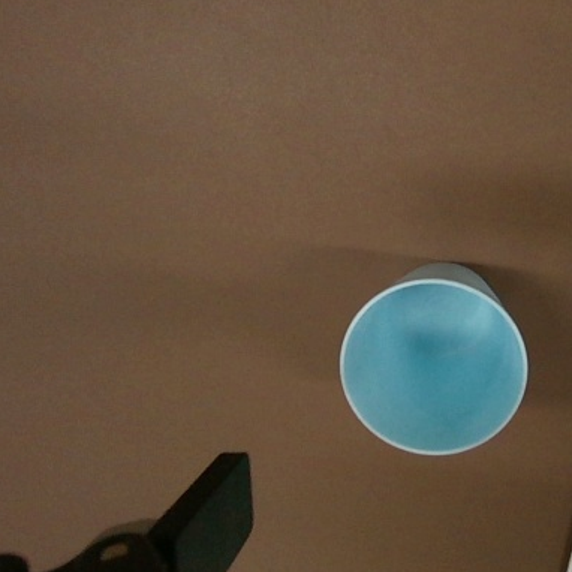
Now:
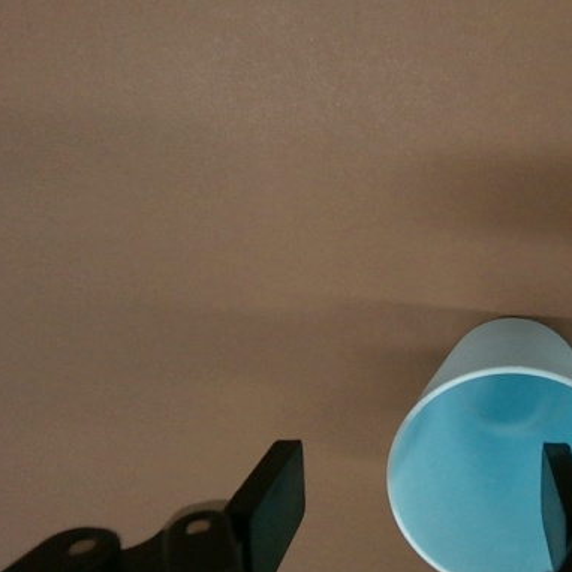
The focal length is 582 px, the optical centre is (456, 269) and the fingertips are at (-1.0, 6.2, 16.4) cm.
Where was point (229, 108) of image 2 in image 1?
[222, 86]
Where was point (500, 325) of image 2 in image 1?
[433, 266]
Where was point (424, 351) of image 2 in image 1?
[372, 287]
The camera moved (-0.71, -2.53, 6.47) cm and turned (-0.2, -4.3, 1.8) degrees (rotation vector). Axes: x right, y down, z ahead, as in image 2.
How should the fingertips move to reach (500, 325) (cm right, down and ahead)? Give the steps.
Match in image 1: (433, 266)
Lens distortion: small
Without the rotation = (433, 266) rotated by (0.2, 4.3, -1.8) degrees = (477, 264)
Parallax in y = 264 - 325 = -61 px
Pixels from centre = 264 - 269 = -5 px
Depth = (focal length * move down - pixels from centre * move ahead) / parallax = (582 * (-2.53) - (-5) * 6.47) / (-61) = (-1472.46 - (-32.35)) / (-61) = -1440.11 / (-61) = 23.6 cm
Right of the camera = (x - centre x) * depth / focal length = (500 - 456) * 23.6 / 582 = 1.8 cm
Down from the camera = (y - centre y) * depth / focal length = (325 - 269) * 23.6 / 582 = 2.3 cm
Offset = (right, down, depth) - fingertips = (1.8, 2.3, 23.6) - (-1.0, 6.2, 16.4) = (2.8, -3.9, 7.2) cm
Would the fingertips close on that exact spot? no
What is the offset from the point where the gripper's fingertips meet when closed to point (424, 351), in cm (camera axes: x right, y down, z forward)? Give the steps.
Match in image 1: (372, 287)
Lens distortion: small
Without the rotation = (372, 287) rotated by (0.2, 4.3, -1.8) degrees = (417, 287)
Parallax in y = 287 - 351 = -64 px
Pixels from centre = 287 - 269 = 18 px
Depth = (focal length * move down - pixels from centre * move ahead) / parallax = (582 * (-2.53) - 18 * 6.47) / (-64) = (-1472.46 - 116.46) / (-64) = -1588.92 / (-64) = 24.8 cm
Right of the camera = (x - centre x) * depth / focal length = (424 - 456) * 24.8 / 582 = -1.4 cm
Down from the camera = (y - centre y) * depth / focal length = (351 - 269) * 24.8 / 582 = 3.5 cm
Offset = (right, down, depth) - fingertips = (-1.4, 3.5, 24.8) - (-1.0, 6.2, 16.4) = (-0.4, -2.7, 8.4) cm
Would the fingertips close on that exact spot? no
